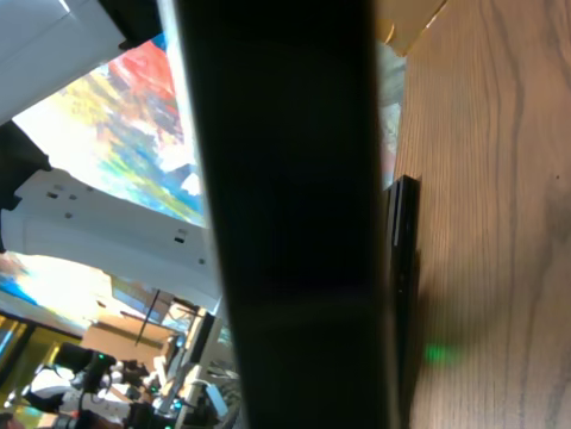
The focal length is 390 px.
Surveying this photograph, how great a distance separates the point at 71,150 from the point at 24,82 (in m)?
1.327

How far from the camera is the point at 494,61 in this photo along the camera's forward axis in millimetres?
428

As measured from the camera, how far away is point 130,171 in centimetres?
139.0

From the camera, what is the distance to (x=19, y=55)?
21.6 centimetres

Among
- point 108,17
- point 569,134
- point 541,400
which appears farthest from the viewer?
point 569,134

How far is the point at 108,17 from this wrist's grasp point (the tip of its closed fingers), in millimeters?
189

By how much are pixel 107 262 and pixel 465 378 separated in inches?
11.70

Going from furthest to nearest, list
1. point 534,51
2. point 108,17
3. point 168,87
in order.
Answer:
point 168,87 → point 534,51 → point 108,17

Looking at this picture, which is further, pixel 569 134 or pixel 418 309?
pixel 418 309

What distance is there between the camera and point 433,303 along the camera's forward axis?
0.366m

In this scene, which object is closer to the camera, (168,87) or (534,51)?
(534,51)

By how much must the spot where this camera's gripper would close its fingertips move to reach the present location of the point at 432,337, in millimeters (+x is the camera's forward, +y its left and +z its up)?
(252, -131, -77)

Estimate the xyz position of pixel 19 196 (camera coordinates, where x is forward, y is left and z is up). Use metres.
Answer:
(0.305, 0.208, 0.014)

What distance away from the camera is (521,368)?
0.823 ft

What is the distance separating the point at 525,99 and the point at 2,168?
0.455 meters

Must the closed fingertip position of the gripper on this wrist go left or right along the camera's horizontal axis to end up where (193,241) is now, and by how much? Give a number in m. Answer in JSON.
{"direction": "left", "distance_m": 0.083}

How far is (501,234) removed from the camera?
0.315 meters

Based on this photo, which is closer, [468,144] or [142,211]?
[142,211]

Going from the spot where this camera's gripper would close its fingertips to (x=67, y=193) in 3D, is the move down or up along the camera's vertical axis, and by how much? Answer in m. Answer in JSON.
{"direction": "up", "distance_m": 0.052}

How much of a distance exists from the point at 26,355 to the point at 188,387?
3.768m

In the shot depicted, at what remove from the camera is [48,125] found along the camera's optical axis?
1.312m

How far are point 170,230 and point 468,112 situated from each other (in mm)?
351

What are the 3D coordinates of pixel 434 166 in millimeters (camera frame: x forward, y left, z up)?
(463, -181, 59)

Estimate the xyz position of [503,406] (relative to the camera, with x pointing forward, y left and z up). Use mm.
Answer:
(253, -146, -128)

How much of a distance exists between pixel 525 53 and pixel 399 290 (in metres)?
0.272

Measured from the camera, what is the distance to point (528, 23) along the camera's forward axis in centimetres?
39.2

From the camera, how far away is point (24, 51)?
0.214 m
